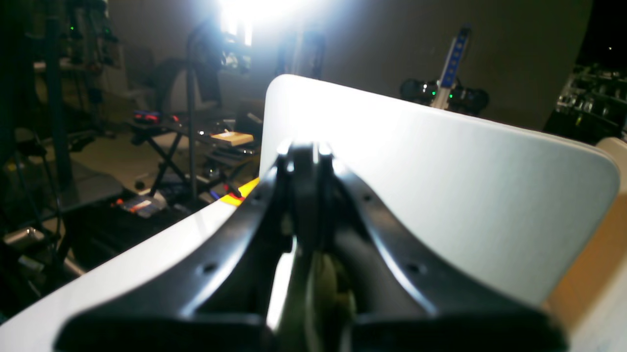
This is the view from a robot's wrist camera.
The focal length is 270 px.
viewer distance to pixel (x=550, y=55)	1.40 metres
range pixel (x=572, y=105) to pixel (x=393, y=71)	1.05 metres
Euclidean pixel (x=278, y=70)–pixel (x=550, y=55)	1.48 metres
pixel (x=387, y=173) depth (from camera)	0.59 metres
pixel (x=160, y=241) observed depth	0.70 metres
